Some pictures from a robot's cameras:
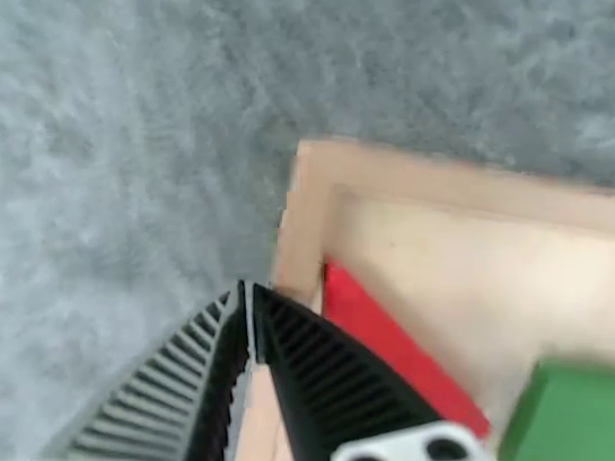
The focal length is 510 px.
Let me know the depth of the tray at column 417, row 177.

11.0 centimeters

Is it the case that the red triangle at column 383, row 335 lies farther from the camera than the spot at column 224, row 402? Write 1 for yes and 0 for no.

1

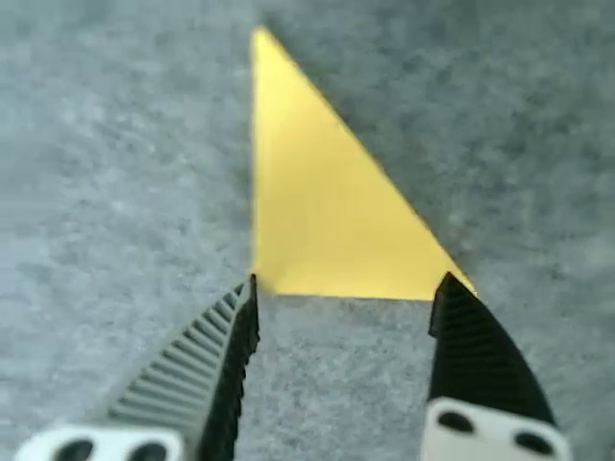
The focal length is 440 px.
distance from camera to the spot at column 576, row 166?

12.1 centimeters

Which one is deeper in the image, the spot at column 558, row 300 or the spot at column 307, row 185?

the spot at column 558, row 300

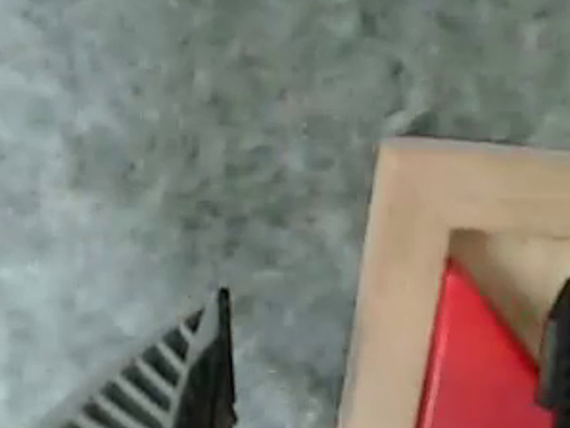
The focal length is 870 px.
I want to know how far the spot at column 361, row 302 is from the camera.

12.6 centimeters

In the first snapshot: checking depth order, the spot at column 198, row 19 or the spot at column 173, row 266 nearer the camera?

the spot at column 198, row 19

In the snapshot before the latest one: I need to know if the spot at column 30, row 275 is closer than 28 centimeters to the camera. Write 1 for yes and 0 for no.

1

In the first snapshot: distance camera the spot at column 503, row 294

13.2 centimeters

